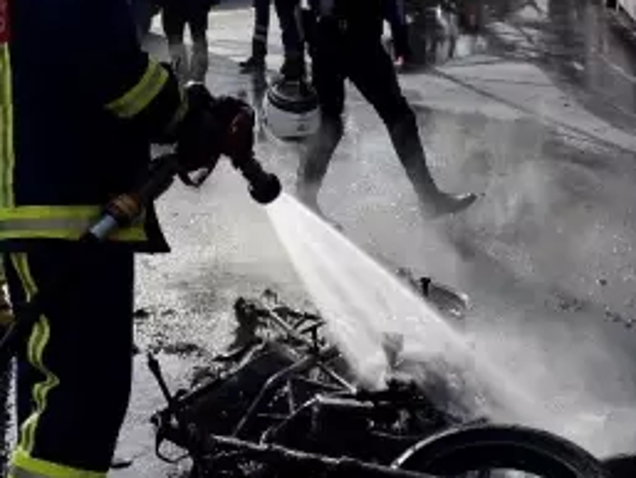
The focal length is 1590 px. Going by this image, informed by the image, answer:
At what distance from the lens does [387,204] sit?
29.5ft

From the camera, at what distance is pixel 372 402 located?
14.8 ft

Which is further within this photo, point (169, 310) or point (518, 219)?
point (518, 219)

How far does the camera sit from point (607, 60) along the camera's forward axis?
15593 mm

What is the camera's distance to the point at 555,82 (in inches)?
550

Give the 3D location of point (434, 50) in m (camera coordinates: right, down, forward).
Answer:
(1.25, -2.03, 17.05)

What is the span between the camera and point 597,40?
17622mm

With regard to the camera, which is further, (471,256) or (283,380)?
(471,256)

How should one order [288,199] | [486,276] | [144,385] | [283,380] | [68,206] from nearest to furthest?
1. [68,206]
2. [283,380]
3. [144,385]
4. [486,276]
5. [288,199]

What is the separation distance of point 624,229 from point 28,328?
502 cm

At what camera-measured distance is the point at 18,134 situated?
3.70 meters

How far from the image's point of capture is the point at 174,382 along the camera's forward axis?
5918mm

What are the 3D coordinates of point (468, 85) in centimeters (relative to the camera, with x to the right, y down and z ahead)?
(133, -135, 1394)

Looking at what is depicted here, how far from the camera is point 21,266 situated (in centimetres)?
379

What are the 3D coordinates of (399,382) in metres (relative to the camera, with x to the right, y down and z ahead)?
(0.24, 0.42, 4.63)

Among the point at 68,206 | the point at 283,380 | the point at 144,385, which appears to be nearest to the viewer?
the point at 68,206

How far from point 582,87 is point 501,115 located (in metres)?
1.66

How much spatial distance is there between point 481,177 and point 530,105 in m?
3.06

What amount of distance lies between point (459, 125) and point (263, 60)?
397 centimetres

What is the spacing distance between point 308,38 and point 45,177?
511 cm

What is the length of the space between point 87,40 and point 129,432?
84.2 inches

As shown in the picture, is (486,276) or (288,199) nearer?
(486,276)

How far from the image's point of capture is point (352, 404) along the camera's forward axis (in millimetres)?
4421
